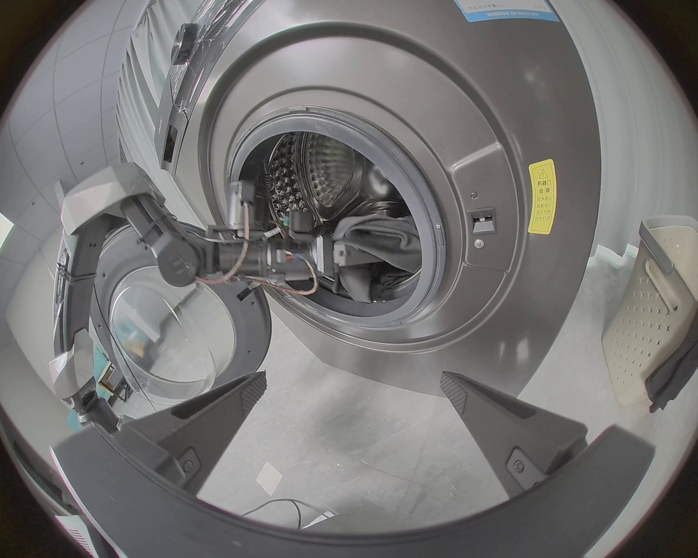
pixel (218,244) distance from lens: 193 millimetres
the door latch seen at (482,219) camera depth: 127 millimetres
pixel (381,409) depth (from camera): 451 millimetres
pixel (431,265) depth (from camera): 176 millimetres
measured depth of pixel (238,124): 160 millimetres
